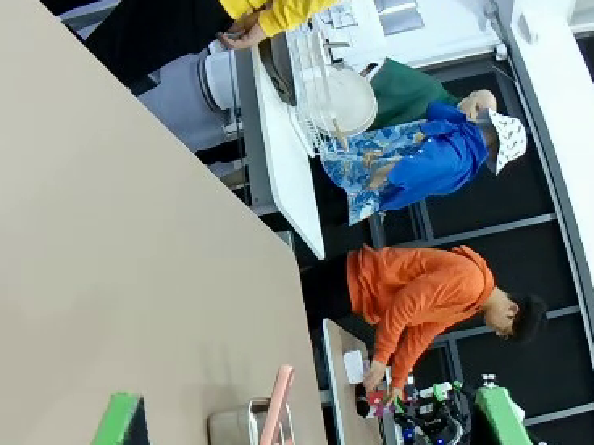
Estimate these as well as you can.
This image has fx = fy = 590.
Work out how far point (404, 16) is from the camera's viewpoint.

I'd say 3489 millimetres.

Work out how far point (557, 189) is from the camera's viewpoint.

I'd say 3705 millimetres.

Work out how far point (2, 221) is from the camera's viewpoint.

I'd say 378 millimetres.

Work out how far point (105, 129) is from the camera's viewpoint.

I'd say 564 millimetres.

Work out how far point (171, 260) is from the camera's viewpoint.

I'd say 661 millimetres.

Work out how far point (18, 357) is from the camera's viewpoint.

I'd say 362 millimetres.

